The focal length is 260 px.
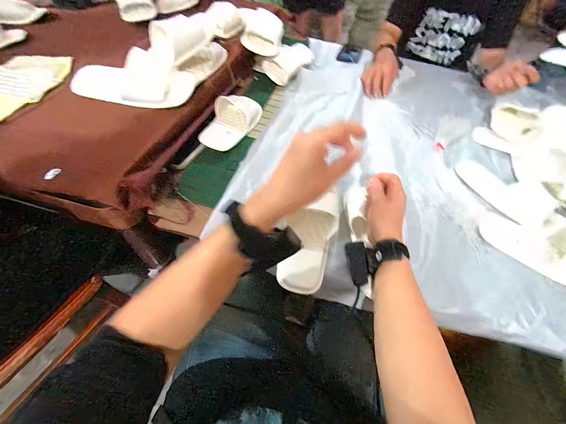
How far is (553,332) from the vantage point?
413 mm

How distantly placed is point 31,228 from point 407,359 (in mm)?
681

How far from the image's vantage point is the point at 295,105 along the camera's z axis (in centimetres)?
72.2

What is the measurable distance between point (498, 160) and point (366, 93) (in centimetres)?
39.7

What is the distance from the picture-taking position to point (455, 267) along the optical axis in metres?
0.454

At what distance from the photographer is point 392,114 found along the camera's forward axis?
73.8 centimetres

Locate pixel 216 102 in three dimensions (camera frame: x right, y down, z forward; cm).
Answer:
(-16.2, -26.7, 62.1)

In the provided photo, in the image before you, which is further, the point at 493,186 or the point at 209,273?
the point at 493,186

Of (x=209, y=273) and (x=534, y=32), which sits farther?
(x=534, y=32)

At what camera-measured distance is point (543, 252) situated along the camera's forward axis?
1.585 feet

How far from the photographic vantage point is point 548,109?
73.9 cm

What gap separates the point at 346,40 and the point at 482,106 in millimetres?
1572

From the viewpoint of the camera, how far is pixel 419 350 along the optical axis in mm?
316

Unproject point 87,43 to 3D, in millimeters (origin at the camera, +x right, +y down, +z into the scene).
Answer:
(-499, -431, 650)

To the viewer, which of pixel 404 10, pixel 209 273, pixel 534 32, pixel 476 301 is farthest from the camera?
pixel 534 32

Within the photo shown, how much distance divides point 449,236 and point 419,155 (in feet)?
0.775

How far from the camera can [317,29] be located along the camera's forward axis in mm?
1482

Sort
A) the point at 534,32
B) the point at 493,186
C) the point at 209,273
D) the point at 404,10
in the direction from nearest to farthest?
the point at 209,273 < the point at 493,186 < the point at 404,10 < the point at 534,32

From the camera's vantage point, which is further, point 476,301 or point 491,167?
point 491,167

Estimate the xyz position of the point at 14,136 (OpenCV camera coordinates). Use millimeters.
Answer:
(-470, -133, 446)

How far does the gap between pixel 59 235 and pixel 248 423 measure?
0.548 metres

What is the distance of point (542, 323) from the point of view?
1.368 feet

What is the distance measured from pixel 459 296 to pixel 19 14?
4.605 feet
